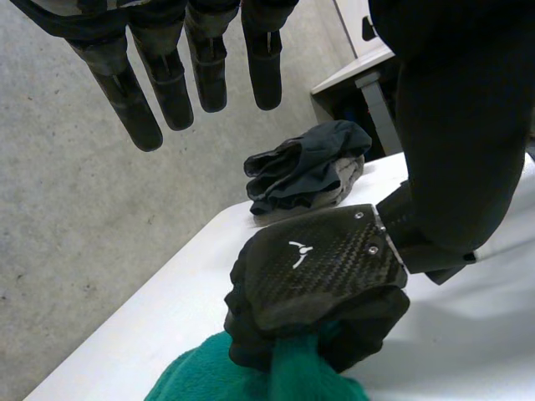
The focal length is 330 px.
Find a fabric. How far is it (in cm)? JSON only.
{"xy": [318, 163], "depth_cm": 57.4}
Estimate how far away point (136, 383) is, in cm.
41.0
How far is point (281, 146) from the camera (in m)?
0.585
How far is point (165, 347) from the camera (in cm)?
45.3
